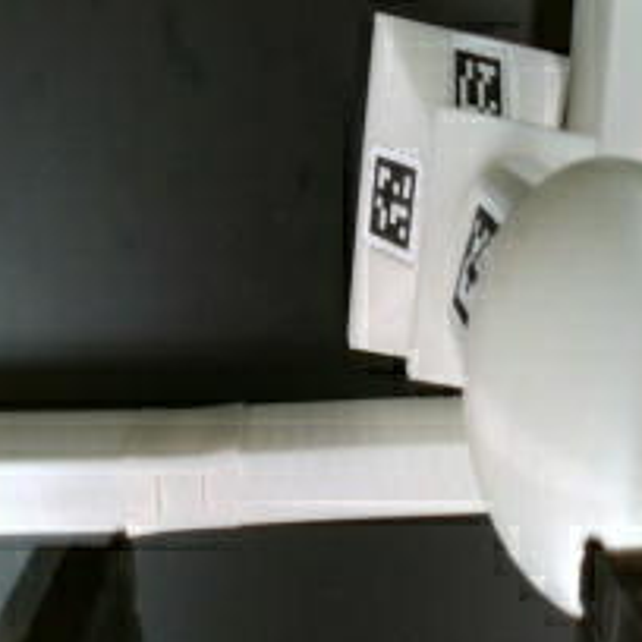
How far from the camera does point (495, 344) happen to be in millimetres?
109

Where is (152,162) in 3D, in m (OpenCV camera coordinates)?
(-0.076, -0.040, 0.225)

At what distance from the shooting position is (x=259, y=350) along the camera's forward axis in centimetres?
24.4

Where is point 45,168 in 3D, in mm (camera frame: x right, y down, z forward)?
(-123, -38, 224)

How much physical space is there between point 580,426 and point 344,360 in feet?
0.508

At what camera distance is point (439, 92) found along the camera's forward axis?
0.208 metres

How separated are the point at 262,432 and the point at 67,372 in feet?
0.319

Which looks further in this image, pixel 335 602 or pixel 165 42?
pixel 335 602

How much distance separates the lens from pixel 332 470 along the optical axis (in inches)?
8.79

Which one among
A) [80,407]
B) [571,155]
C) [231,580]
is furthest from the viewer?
[231,580]

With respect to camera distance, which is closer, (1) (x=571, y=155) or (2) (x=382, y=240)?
(1) (x=571, y=155)

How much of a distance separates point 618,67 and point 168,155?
18.8cm

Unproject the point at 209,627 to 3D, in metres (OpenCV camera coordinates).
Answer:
(-0.061, 0.094, 0.272)

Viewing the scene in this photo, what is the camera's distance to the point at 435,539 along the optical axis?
267 millimetres

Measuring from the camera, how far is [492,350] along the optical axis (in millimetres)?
110

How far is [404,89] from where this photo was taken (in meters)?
0.210

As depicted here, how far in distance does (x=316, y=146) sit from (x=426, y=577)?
0.144 m

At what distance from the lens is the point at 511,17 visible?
22.0 cm

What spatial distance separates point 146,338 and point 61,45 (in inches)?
3.17

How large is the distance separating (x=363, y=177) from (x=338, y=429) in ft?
0.218

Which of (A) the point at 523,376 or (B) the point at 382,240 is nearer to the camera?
(A) the point at 523,376

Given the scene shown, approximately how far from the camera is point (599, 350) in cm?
9.6

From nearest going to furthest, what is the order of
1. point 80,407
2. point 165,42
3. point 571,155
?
point 571,155
point 165,42
point 80,407
